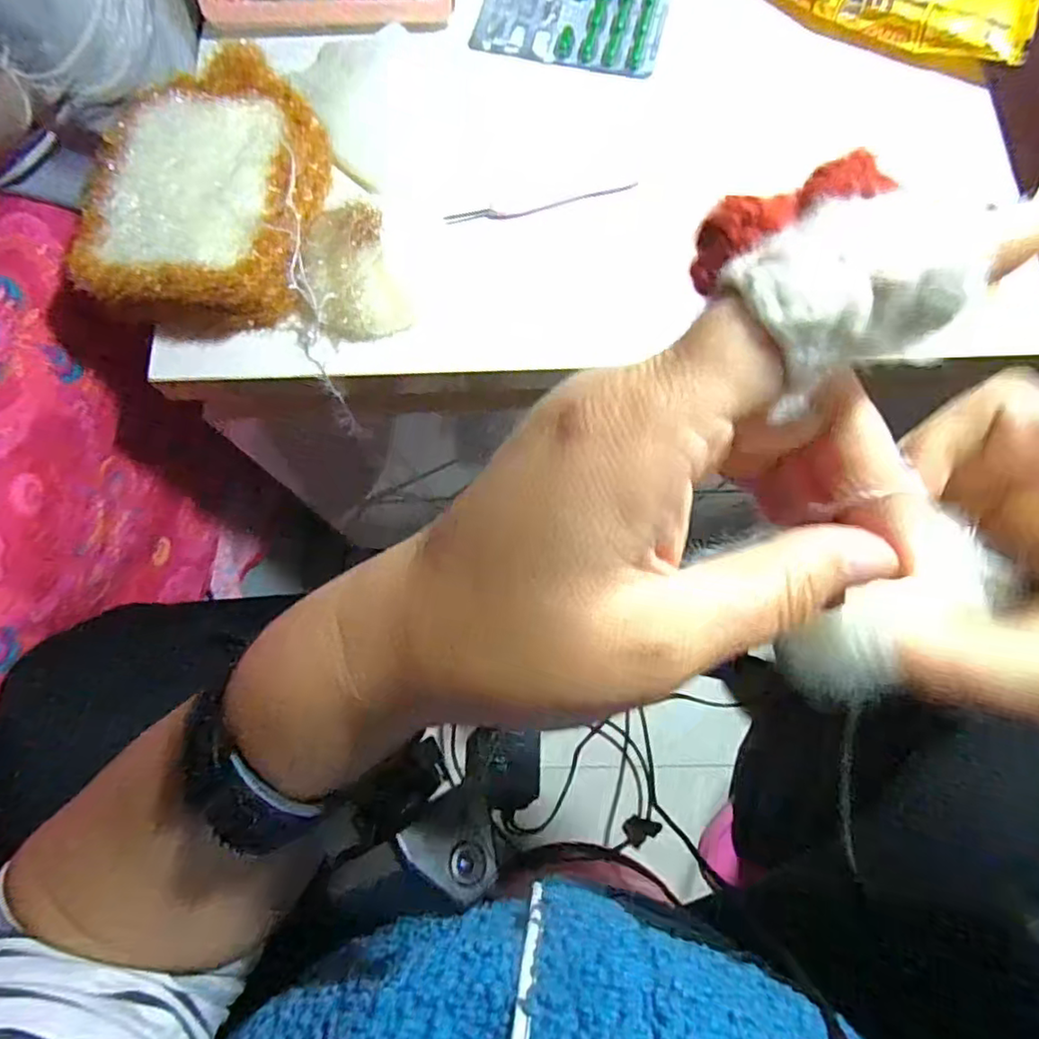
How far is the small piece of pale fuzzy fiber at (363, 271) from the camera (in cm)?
32.6
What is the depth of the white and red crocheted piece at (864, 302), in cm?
11.3
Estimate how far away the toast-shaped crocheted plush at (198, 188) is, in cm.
33.8
